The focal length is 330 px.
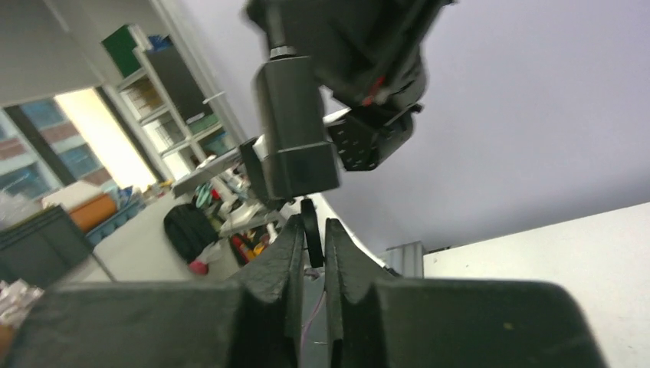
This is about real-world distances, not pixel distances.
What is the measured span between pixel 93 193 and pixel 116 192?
218 millimetres

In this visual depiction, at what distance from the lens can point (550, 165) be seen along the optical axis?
68.1 centimetres

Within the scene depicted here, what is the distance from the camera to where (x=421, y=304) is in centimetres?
3.2

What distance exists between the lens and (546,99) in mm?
631

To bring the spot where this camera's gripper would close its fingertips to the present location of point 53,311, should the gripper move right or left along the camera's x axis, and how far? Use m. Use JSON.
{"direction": "left", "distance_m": 0.023}

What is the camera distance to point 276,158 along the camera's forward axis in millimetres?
133

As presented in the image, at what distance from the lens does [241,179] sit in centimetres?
143.2

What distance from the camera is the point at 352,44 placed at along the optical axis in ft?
0.59

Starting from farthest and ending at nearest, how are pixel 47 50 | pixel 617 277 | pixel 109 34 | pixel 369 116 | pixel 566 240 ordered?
1. pixel 109 34
2. pixel 47 50
3. pixel 566 240
4. pixel 617 277
5. pixel 369 116

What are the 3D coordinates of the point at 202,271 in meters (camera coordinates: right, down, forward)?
(-0.961, 0.707, 2.658)

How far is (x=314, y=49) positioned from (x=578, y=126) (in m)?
0.69

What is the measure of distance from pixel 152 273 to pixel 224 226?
1.32 metres

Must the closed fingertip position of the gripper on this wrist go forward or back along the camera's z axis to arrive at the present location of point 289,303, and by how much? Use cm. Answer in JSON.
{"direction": "back", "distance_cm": 7.9}

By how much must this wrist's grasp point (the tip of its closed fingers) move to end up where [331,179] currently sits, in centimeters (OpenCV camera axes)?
(0.7, -2.0, -1.4)

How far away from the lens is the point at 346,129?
0.33 meters

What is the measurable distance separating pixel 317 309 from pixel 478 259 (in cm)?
37.8

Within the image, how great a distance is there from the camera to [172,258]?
262.4cm

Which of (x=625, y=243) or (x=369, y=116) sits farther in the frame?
(x=625, y=243)

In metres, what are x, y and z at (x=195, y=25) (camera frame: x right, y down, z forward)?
(-0.270, -0.336, 0.704)

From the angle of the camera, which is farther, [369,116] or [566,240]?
[566,240]

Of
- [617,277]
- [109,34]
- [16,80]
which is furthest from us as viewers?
[109,34]

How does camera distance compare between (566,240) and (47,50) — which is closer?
(566,240)

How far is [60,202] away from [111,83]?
1141 mm

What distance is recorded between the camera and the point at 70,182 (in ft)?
8.31

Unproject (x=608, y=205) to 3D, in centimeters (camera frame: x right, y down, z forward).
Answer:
(59.5, 4.5, 68.5)

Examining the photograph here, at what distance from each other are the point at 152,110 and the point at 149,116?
2.17 inches

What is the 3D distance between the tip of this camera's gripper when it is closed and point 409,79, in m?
0.17
